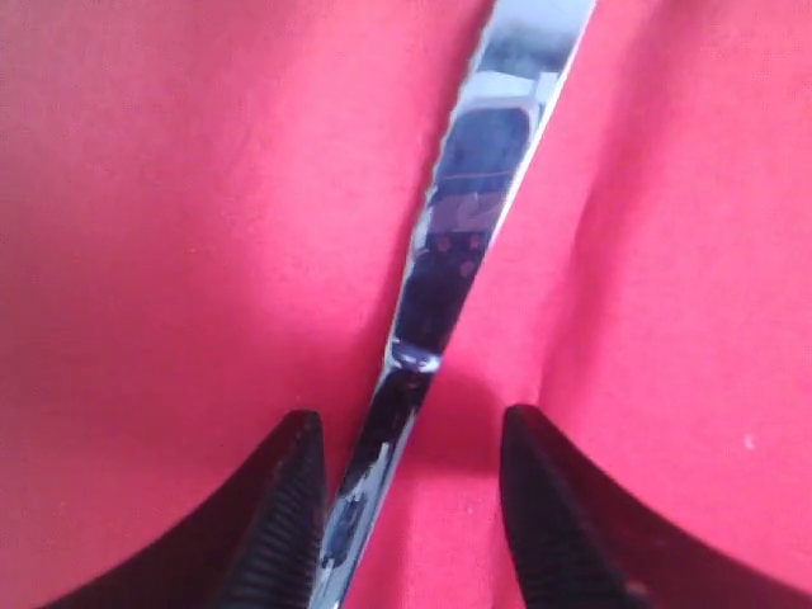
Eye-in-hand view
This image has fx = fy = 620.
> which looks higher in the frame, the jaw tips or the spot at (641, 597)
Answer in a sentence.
The jaw tips are higher in the frame.
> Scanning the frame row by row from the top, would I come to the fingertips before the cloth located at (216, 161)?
No.
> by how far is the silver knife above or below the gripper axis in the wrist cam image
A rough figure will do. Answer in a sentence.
It's 7 cm up.
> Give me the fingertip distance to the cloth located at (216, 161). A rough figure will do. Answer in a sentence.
The cloth is 7 cm away.
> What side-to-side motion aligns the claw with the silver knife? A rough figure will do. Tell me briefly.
Estimate: 2 cm right.
